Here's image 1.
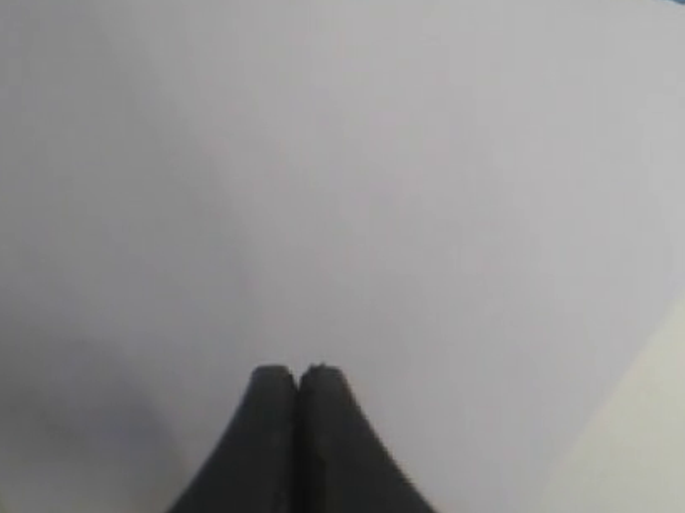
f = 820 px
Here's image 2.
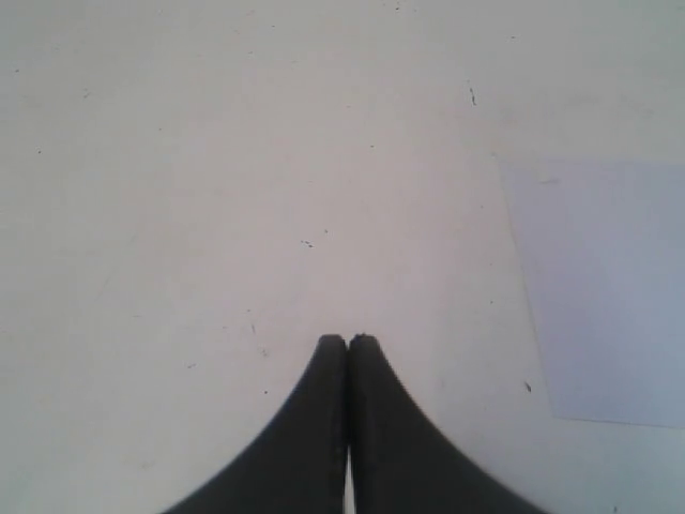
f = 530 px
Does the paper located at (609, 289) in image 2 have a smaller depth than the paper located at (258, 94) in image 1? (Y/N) N
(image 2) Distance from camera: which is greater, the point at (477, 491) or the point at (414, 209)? point at (414, 209)
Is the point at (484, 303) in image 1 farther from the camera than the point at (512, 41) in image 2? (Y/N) N
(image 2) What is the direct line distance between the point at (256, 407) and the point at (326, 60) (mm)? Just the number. 360
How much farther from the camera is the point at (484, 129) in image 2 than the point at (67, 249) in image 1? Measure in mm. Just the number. 308
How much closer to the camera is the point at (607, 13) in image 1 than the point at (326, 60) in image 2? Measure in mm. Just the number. 318
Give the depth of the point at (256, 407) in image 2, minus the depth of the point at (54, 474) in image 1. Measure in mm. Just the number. 129
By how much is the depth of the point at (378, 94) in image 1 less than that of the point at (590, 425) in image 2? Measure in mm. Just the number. 95
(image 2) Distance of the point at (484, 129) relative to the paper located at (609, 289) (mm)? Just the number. 171
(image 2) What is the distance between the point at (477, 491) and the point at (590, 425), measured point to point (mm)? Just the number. 210
